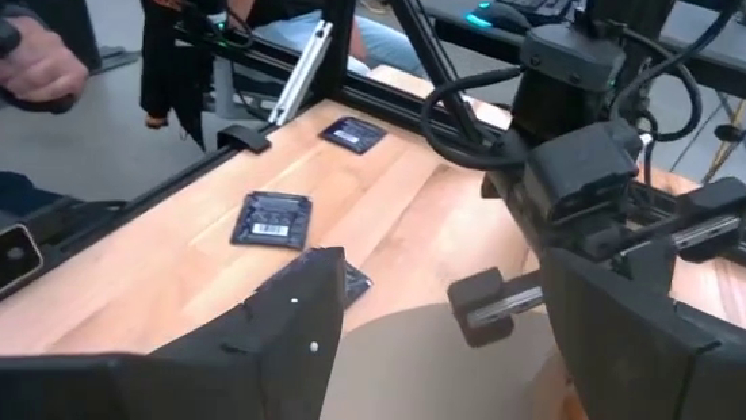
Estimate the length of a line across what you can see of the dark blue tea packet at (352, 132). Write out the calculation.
Real span ≈ 6.5 cm
Endpoints: (332, 124), (375, 143)
Span in pixels = √((375 - 332)² + (143 - 124)²) = 47 px
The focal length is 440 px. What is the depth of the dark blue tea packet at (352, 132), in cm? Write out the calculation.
Depth = focal length × real span / span in pixels = 440 × 6.5 / 47 = 60.9 cm
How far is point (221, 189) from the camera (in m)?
0.445
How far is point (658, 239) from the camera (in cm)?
24.1
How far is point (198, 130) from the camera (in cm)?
161.2
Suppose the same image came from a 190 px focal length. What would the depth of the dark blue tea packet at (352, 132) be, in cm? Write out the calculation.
Depth = focal length × real span / span in pixels = 190 × 6.5 / 47 = 26.3 cm
